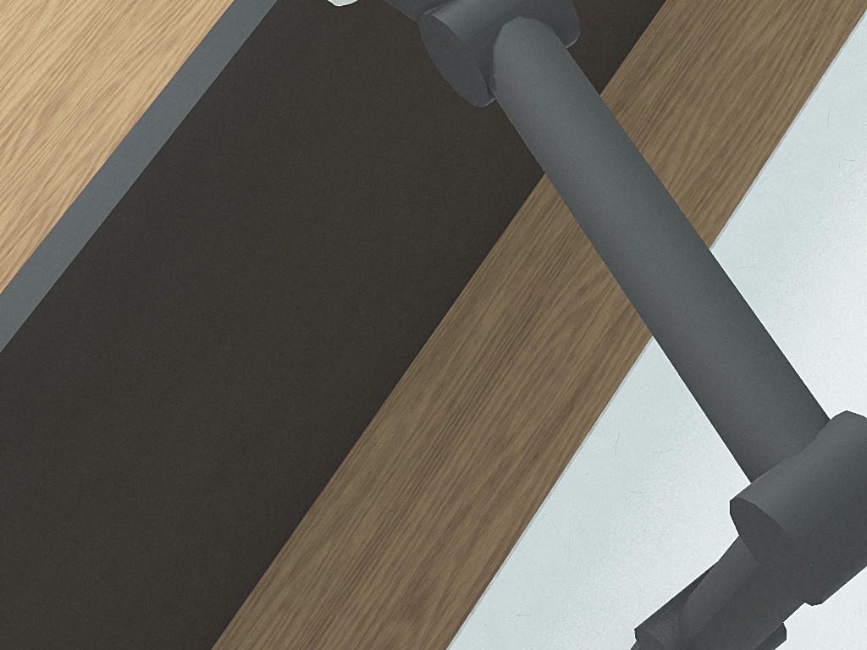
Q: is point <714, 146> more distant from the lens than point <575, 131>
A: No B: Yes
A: B
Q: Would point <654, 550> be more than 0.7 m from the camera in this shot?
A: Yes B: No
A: A
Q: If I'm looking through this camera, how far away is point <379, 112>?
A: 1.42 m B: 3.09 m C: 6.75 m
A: A
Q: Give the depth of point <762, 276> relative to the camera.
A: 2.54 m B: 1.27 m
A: B
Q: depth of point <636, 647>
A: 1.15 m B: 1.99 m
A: A
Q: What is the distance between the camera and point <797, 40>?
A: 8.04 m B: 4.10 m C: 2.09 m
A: C
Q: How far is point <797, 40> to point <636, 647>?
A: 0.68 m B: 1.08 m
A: B
